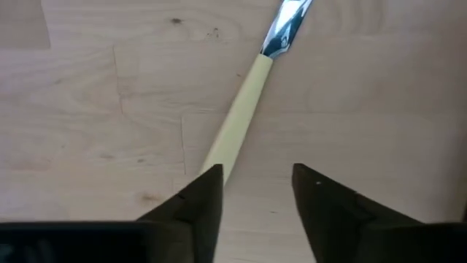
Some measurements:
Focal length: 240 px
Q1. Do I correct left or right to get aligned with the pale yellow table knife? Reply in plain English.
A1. Left, no doubt.

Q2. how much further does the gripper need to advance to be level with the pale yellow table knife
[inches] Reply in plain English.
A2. Approx. 2.3 inches.

